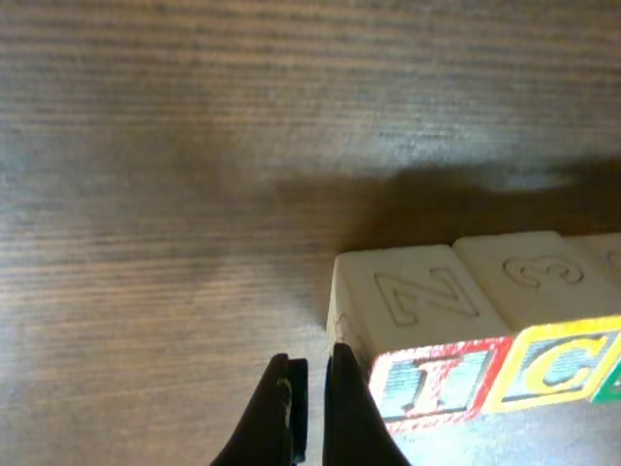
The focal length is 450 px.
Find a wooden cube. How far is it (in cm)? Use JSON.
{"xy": [419, 326], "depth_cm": 9.0}
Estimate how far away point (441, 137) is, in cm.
9.5
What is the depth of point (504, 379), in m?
0.097
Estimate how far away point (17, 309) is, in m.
0.101
